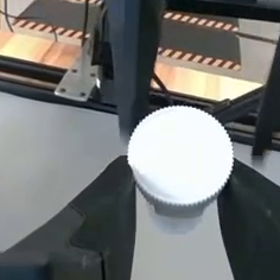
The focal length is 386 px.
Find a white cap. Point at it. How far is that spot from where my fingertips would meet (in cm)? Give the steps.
Where the fingertips would meet: at (177, 174), depth ≈ 11.0 cm
White cap: at (177, 201), depth ≈ 9.0 cm
Forward = object depth - fingertip depth = 9.0 - 11.0 = -2.0 cm
Right of the fingertips ≈ -0.2 cm
Down from the fingertips ≈ 0.3 cm
Total distance = √(forward² + right² + down²) = √((-2.0)² + (-0.2)² + 0.3²) = 2.0 cm
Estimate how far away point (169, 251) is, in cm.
40.9
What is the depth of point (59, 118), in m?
0.55
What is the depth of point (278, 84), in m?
0.12
